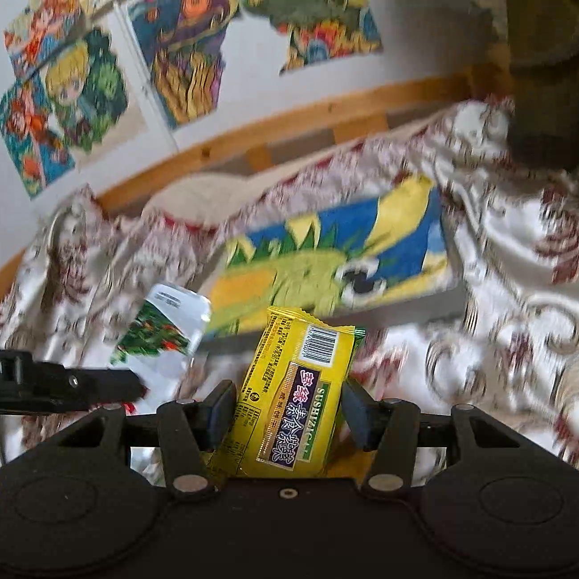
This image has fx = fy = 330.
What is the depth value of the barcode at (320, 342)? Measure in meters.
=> 0.151 m
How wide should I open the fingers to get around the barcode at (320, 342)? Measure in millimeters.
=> 15 mm
